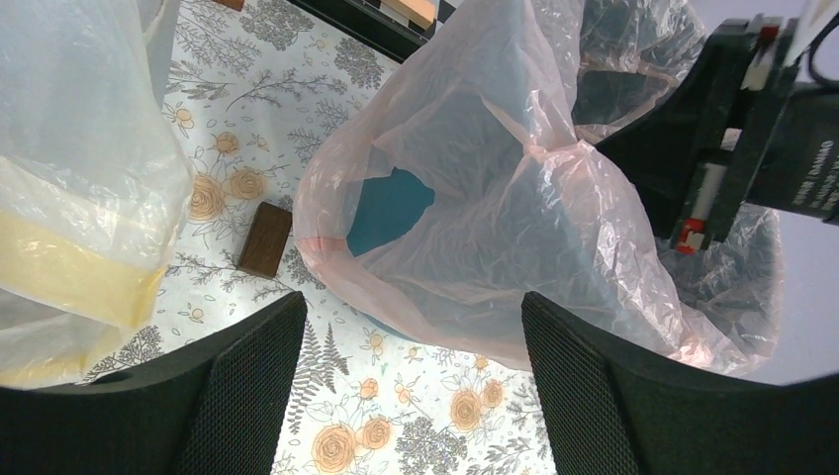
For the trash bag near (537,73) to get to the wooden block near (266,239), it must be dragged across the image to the left.
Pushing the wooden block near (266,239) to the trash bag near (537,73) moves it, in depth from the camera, closer
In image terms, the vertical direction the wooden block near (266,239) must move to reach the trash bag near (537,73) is up.
